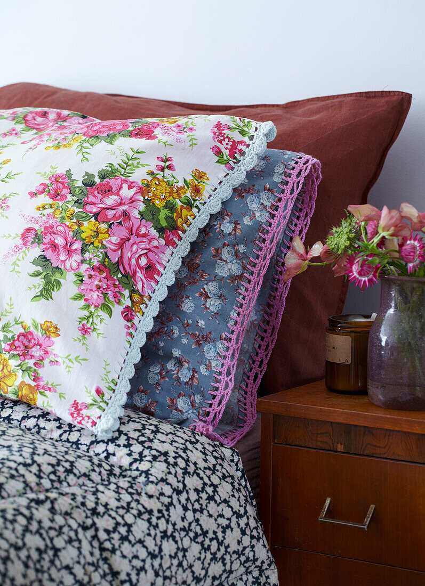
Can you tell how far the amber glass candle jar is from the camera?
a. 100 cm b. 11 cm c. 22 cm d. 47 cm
a
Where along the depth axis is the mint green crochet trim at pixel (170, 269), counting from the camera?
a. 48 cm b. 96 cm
b
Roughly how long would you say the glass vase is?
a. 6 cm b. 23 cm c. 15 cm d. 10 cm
c
